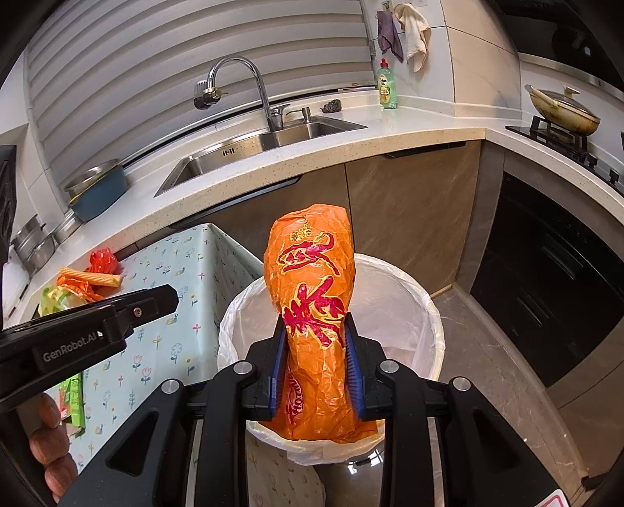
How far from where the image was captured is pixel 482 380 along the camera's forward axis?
0.699m

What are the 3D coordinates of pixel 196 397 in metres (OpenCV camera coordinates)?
(-0.040, 0.046, 0.066)

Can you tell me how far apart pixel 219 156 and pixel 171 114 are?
318 millimetres

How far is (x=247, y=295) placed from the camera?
0.981 feet

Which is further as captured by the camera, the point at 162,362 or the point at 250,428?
the point at 162,362

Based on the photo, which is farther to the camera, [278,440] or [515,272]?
[515,272]

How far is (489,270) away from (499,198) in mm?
302

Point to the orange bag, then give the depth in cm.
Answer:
(314, 324), 9.7 cm

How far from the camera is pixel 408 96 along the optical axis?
0.764 meters

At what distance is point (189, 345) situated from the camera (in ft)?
0.764

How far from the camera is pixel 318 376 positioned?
0.084 meters

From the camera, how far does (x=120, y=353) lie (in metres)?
0.234

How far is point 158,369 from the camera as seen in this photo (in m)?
0.213

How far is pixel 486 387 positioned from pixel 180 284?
3.429 feet

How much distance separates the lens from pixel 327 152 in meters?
0.455

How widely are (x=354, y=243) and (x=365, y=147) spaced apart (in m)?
0.264

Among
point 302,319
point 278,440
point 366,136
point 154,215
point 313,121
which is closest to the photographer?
point 302,319

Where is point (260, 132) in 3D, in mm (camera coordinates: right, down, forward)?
(-205, -501, 821)
